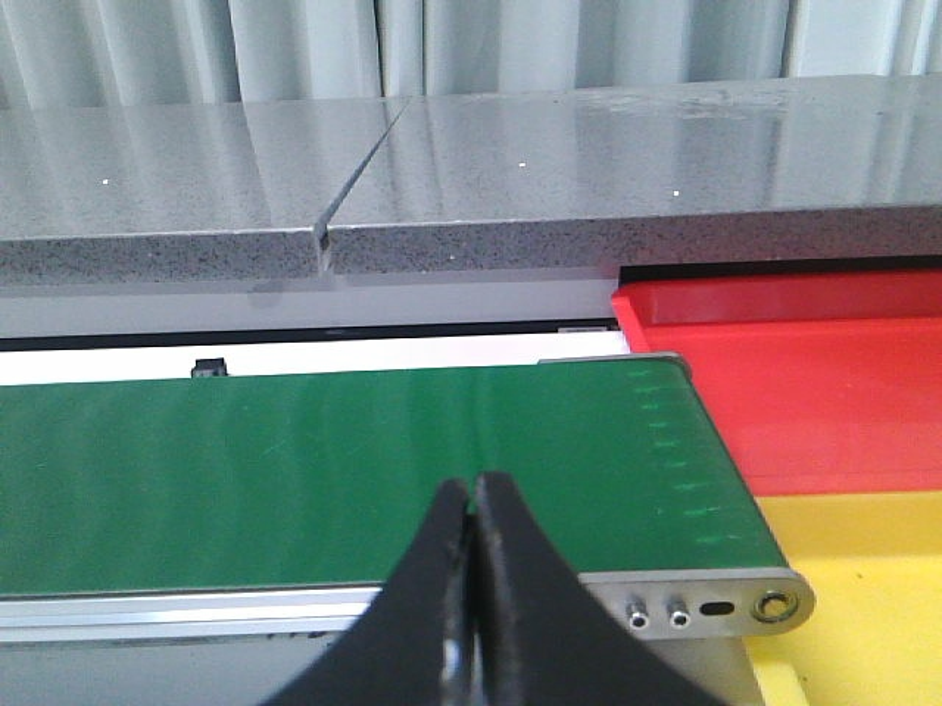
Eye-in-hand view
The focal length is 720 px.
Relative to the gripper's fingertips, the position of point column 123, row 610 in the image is lower.
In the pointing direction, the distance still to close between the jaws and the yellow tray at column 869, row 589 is 0.169 m.
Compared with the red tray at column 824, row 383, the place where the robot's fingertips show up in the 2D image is lower.
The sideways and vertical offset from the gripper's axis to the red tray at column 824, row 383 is 0.230 m to the right and 0.127 m down.
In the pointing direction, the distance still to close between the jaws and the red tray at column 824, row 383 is 0.344 m.
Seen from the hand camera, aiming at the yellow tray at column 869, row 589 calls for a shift down.
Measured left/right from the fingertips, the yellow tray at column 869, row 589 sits 0.175 m to the right.
